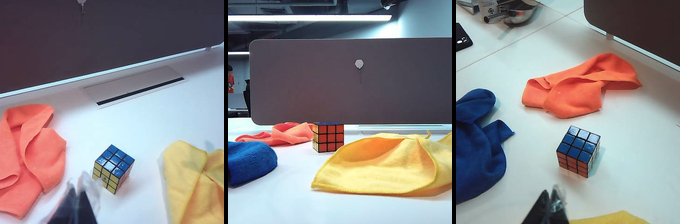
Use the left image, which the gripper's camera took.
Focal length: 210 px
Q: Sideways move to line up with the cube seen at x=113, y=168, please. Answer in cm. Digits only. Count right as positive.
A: 3.6
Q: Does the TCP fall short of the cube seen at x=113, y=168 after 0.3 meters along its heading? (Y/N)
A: N
